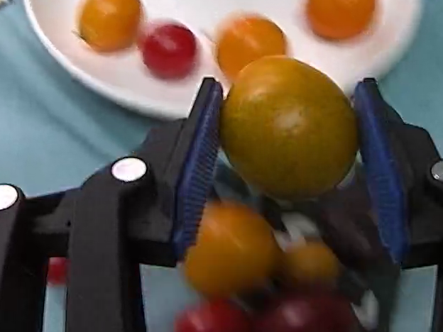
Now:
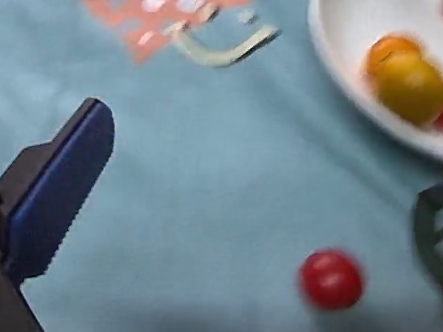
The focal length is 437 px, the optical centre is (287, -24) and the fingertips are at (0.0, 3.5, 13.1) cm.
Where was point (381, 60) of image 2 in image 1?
[85, 13]
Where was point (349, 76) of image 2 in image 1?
[60, 35]
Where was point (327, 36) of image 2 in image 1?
out of view
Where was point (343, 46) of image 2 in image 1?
[59, 3]
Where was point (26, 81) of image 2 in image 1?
out of view
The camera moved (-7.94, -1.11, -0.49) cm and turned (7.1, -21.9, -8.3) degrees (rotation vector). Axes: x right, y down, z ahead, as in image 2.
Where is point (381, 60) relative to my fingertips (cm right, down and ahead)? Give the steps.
Same point in image 1: (85, 13)
Lens distortion: too large to triangulate
Estimated depth ≈ 24.5 cm
Right of the camera ≈ 5.4 cm
Down from the camera ≈ 4.9 cm
From the fingertips = (right, down, depth) − fingertips = (5.4, 4.9, 24.5) − (0.0, 3.5, 13.1) = (5.4, 1.4, 11.4) cm
If I closed now, would that point be between the fingertips? no
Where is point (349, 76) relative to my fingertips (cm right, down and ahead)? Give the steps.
Same point in image 1: (60, 35)
Lens distortion: too large to triangulate
Estimated depth ≈ 24.8 cm
Right of the camera = (x − centre x) × depth ÷ focal length = (349 − 287) × 24.8 ÷ 437 = 3.5 cm
Down from the camera = (y − centre y) × depth ÷ focal length = (76 − (-24)) × 24.8 ÷ 437 = 5.7 cm
From the fingertips = (right, down, depth) − fingertips = (3.5, 5.7, 24.8) − (0.0, 3.5, 13.1) = (3.5, 2.2, 11.7) cm
If I closed now, would that point be between the fingertips? no
